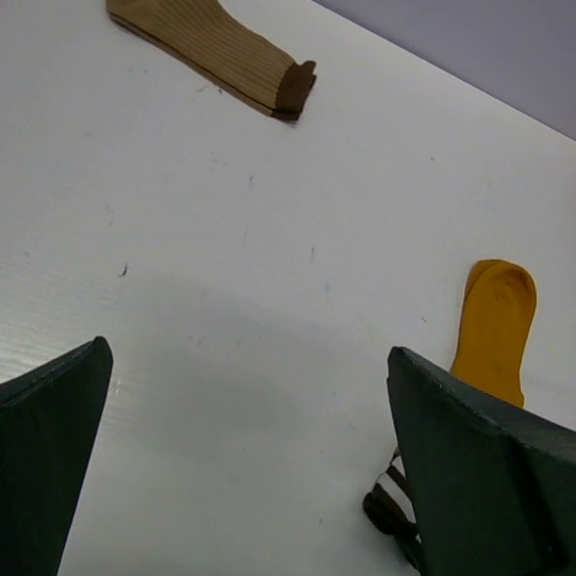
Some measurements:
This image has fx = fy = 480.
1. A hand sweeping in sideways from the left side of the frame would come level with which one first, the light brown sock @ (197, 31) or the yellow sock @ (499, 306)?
the light brown sock
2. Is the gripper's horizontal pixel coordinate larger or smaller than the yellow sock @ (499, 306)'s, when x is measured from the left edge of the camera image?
smaller
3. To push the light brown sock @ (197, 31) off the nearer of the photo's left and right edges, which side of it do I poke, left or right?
right
